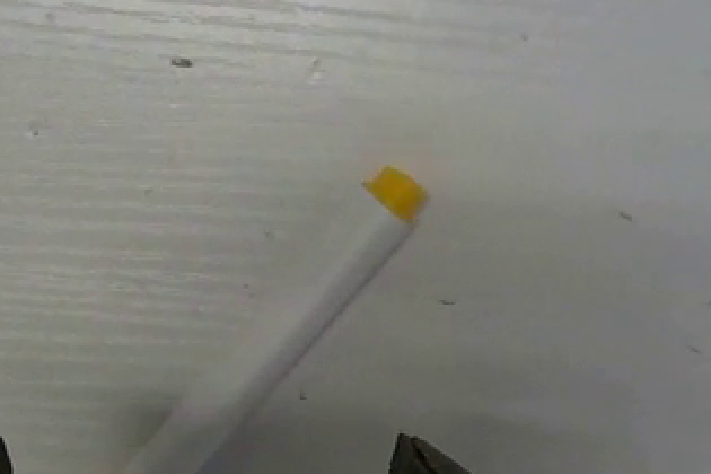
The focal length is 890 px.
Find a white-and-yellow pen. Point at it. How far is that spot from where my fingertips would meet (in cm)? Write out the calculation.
Where the fingertips would meet: at (197, 457), depth ≈ 14.9 cm
White-and-yellow pen: at (387, 208), depth ≈ 18.3 cm
Ahead = object depth - fingertip depth = 18.3 - 14.9 = 3.4 cm
Right of the fingertips ≈ 3.8 cm
Down from the fingertips ≈ -4.8 cm
Straight-line distance = √(ahead² + right² + down²) = √(3.4² + 3.8² + (-4.8)²) = 7.0 cm
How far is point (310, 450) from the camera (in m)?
0.201
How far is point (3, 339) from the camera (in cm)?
20.0
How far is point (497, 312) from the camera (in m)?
0.189
